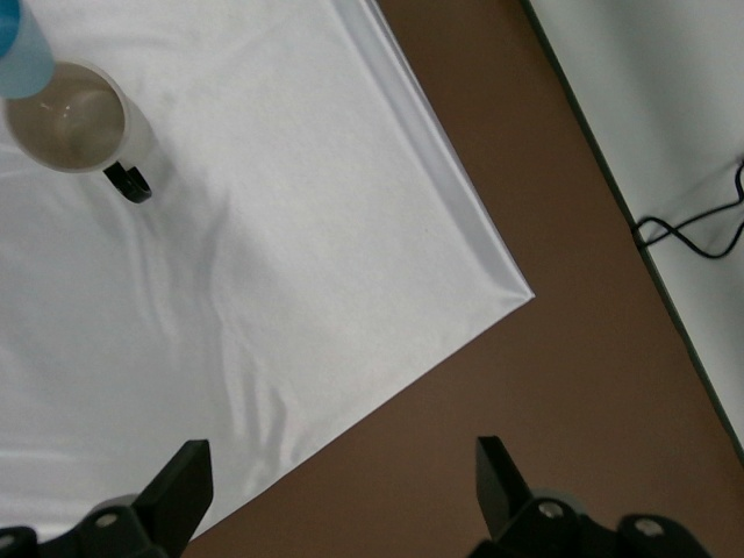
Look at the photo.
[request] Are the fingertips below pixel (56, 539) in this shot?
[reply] no
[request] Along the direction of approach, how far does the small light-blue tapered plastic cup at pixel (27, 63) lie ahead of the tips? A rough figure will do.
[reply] approx. 8 inches
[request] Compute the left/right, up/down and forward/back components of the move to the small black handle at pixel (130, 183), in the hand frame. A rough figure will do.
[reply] 9 inches to the left, 5 inches up, 11 inches forward
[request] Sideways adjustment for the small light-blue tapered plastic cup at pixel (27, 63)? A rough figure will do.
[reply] 10 inches to the left
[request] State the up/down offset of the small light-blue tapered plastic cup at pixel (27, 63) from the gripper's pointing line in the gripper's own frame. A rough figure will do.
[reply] 8 inches up
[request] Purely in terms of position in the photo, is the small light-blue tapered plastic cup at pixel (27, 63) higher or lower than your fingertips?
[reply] higher
